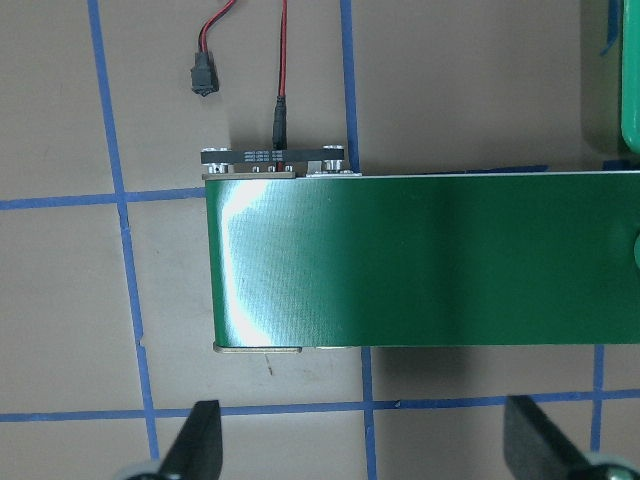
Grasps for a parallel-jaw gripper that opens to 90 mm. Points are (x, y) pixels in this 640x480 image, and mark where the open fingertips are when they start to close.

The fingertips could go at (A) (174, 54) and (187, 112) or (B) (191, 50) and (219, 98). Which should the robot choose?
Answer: B

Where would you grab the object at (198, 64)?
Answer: [[183, 78], [224, 69]]

